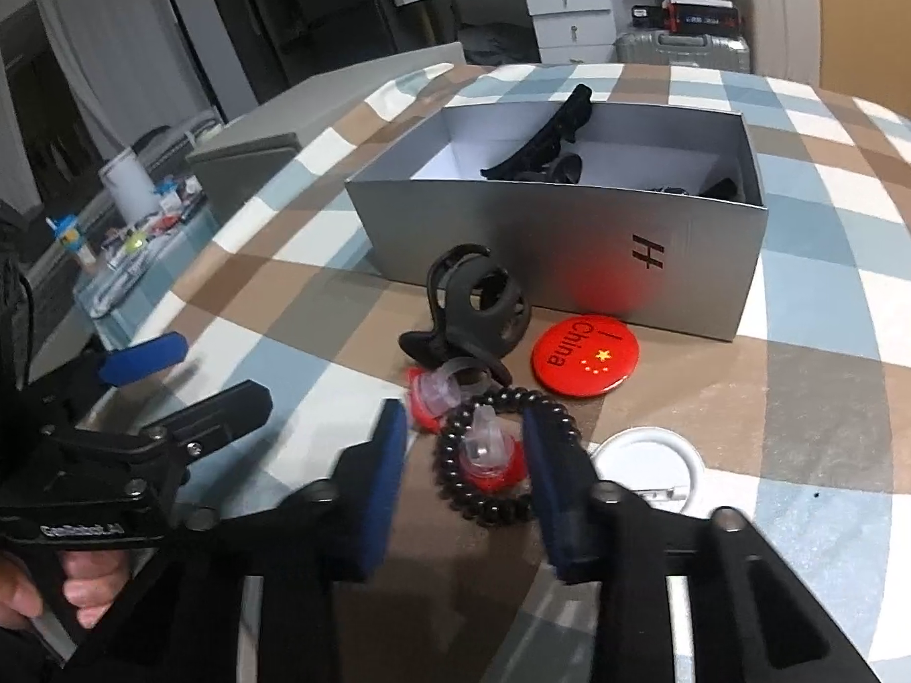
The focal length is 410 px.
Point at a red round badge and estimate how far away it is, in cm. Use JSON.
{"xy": [584, 355], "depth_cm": 15.4}
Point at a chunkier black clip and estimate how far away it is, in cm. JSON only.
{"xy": [539, 153], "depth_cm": 21.4}
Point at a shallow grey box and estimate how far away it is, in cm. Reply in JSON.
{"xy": [606, 243], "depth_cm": 14.5}
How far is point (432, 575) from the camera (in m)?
0.11
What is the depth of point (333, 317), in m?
0.22
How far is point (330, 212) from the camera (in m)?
0.32
